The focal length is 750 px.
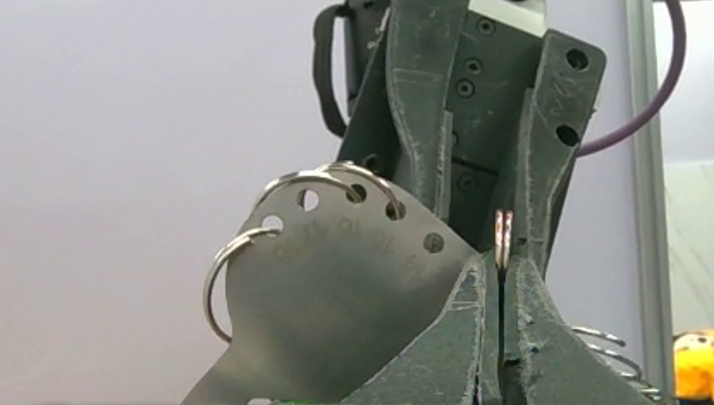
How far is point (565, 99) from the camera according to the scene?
0.740 feet

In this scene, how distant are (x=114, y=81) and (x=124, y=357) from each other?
302mm

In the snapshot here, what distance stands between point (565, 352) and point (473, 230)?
14.0cm

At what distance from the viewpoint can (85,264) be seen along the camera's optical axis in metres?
0.885

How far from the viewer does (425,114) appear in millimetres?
207

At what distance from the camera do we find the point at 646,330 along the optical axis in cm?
82.0

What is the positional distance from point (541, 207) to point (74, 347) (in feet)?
2.610

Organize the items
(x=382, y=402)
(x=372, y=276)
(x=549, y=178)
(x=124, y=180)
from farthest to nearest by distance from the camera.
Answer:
(x=124, y=180) → (x=549, y=178) → (x=372, y=276) → (x=382, y=402)

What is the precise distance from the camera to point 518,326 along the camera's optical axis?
0.104 m

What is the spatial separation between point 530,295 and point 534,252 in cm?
6.1

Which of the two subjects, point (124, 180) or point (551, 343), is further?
point (124, 180)

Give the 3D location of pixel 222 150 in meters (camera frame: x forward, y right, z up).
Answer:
(0.867, -0.143, 0.057)

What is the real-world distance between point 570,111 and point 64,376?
0.800m

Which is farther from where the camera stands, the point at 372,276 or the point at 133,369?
the point at 133,369

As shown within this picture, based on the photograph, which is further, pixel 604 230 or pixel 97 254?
pixel 97 254

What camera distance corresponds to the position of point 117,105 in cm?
87.1

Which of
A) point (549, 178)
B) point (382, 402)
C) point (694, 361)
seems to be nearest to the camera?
point (382, 402)

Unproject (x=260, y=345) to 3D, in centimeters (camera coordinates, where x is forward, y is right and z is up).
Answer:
(16.0, -1.9, -2.9)

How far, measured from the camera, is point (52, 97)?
0.875 m

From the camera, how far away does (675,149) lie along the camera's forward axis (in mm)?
3742

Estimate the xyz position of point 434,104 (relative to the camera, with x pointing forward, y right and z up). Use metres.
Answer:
(0.211, 0.022, 0.028)

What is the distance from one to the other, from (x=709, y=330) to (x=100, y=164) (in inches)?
129.38

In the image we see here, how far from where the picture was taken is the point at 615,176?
2.677ft
